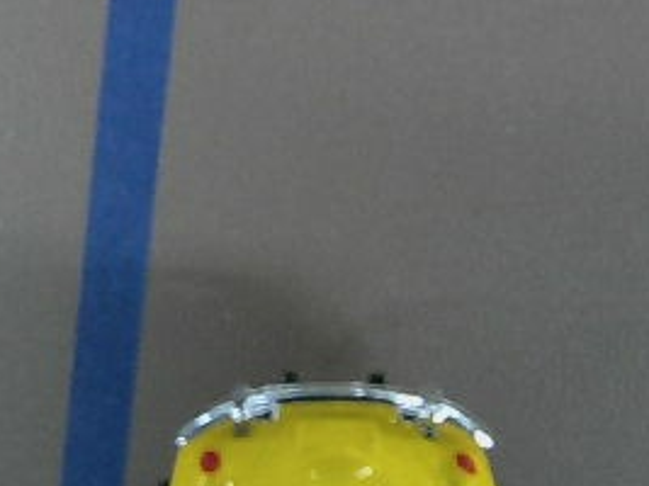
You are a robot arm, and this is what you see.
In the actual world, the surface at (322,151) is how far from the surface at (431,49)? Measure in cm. 2 centimeters
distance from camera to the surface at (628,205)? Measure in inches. 7 inches
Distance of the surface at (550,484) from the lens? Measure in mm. 183 millimeters
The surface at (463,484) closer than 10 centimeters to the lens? No
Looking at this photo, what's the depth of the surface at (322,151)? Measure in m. 0.17 meters
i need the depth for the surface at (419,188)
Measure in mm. 172 millimeters
